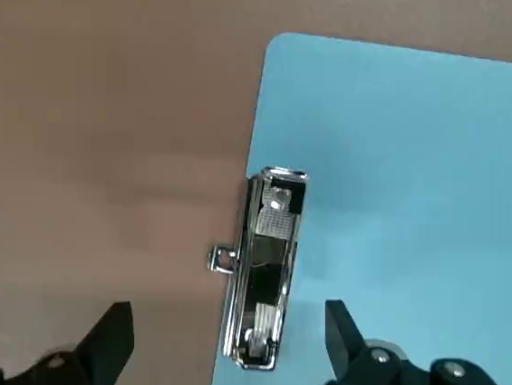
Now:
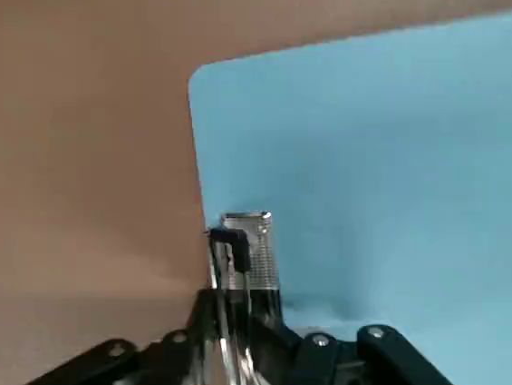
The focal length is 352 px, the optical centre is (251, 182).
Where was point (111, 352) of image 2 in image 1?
on the gripper
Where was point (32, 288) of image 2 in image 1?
[25, 243]
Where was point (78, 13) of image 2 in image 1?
[83, 2]
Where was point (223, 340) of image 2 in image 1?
moved
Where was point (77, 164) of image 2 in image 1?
[73, 136]
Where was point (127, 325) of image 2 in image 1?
[107, 281]
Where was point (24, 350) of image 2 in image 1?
[14, 298]
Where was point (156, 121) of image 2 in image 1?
[145, 102]
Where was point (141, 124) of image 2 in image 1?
[132, 104]
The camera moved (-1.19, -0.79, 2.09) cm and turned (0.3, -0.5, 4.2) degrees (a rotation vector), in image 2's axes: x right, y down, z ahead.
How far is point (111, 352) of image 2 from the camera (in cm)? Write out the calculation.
Same point in image 1: it moves with the camera, so can't triangulate
Depth by eye ~ 10.1 cm
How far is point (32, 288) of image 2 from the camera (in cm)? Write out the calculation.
Same point in image 1: (25, 243)
Lens distortion: small
Corrected for the turn = (25, 243) rotated by (-0.3, 0.5, -4.2) degrees = (34, 261)
Disparity in y = 261 - 288 = -27 px
Pixels from centre = 261 - 182 = 79 px
Depth = (focal length * move down - pixels from centre * move ahead) / disparity = (352 * (-0.79) - 79 * 2.09) / (-27) = (-278.08 - 165.11) / (-27) = -443.19 / (-27) = 16.4 cm
